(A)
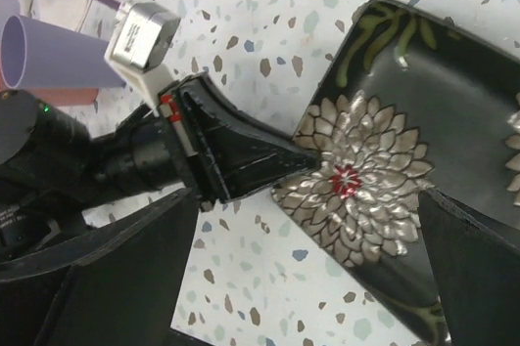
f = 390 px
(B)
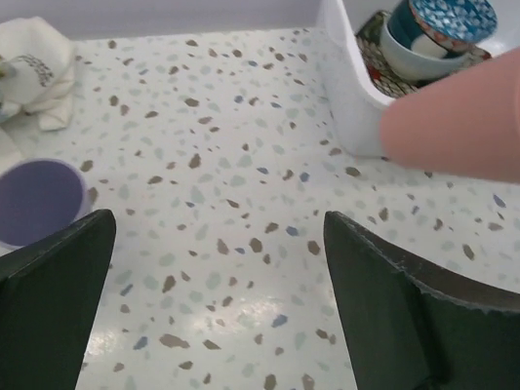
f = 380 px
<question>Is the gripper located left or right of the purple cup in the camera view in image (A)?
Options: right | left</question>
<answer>right</answer>
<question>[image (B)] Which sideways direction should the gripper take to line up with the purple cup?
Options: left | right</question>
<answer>left</answer>
